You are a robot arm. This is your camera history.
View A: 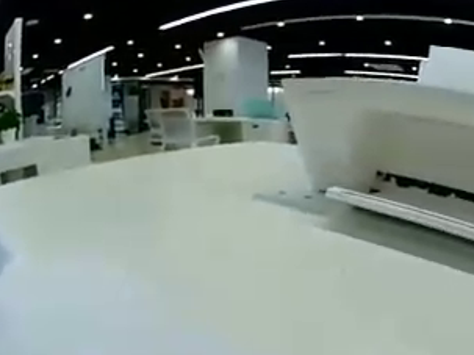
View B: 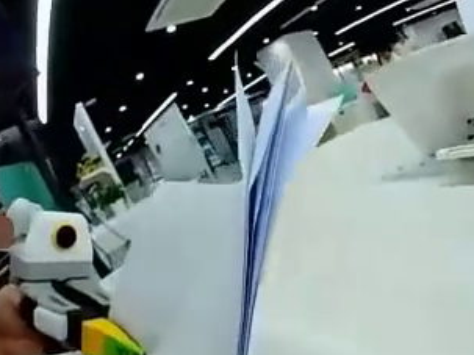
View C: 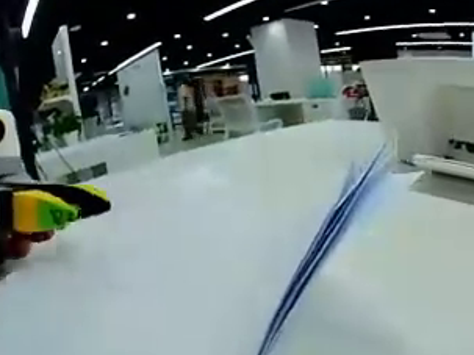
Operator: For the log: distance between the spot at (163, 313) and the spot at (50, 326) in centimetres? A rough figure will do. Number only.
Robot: 8
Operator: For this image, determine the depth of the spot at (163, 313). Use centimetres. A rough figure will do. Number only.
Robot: 17
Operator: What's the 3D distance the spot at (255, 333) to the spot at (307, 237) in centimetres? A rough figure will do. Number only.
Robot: 11
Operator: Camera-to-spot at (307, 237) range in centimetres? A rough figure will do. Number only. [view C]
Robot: 25
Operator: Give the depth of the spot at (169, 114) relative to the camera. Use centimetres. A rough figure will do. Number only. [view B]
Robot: 271
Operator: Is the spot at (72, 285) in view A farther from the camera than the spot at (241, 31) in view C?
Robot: no
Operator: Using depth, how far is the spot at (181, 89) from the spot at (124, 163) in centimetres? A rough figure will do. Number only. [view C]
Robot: 372
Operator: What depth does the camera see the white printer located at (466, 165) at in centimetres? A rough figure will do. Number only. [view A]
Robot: 30
